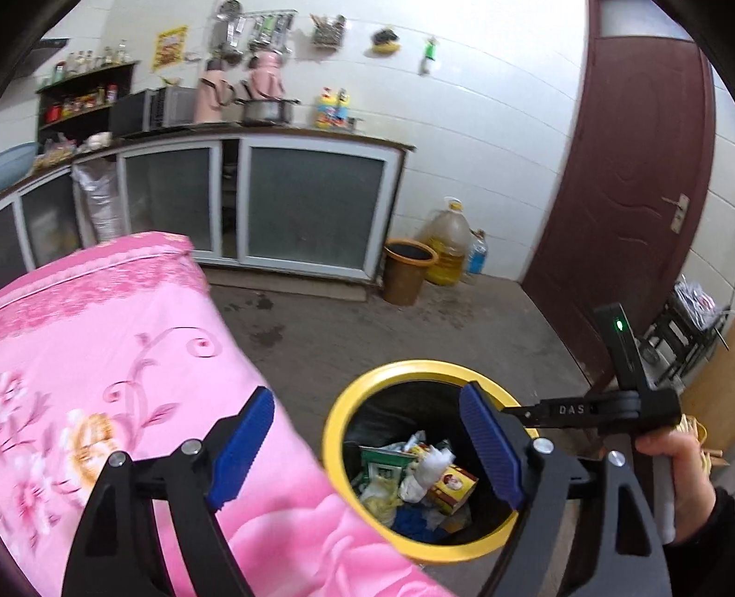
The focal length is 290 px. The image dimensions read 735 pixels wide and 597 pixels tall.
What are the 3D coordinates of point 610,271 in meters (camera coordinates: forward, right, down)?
(1.067, 1.252, -0.161)

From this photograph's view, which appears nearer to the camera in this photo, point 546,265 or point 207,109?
point 207,109

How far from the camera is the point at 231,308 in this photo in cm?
114.6

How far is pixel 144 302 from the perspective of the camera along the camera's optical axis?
0.30 metres

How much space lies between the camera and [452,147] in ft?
4.73

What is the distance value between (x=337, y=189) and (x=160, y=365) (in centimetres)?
95.1

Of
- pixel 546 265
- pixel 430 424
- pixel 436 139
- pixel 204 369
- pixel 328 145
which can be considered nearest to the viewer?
pixel 204 369

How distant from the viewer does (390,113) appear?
1331 millimetres

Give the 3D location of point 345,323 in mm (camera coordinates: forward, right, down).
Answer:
(1202, -91, 106)

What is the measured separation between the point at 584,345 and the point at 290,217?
1.62 meters

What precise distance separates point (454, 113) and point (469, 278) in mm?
1063

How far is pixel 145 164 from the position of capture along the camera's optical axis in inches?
35.48

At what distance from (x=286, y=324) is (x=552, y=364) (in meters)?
1.31

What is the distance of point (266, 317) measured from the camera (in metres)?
1.15

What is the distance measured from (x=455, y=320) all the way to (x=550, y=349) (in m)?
0.60

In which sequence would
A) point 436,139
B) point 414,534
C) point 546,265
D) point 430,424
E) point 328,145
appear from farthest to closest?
1. point 546,265
2. point 436,139
3. point 328,145
4. point 430,424
5. point 414,534

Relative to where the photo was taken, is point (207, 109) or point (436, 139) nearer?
point (207, 109)

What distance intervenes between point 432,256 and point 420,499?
3.787ft

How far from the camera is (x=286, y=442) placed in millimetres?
215

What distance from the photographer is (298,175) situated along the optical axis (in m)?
1.00

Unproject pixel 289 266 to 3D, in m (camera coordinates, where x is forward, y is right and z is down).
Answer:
(1.207, -0.338, -0.141)

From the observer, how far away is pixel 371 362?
1.04 meters

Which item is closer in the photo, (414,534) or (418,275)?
(414,534)
